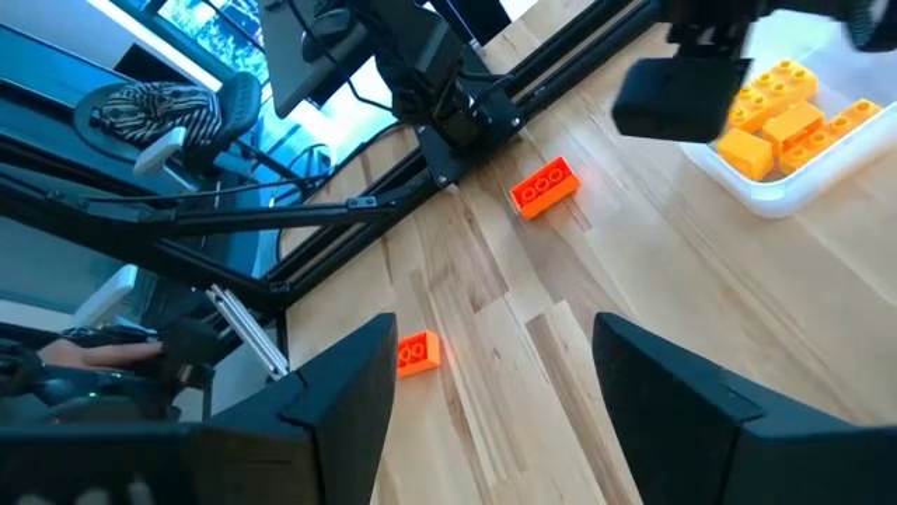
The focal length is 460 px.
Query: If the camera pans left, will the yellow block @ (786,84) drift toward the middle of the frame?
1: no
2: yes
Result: 1
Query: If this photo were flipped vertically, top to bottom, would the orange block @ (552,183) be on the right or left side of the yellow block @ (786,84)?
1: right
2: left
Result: 2
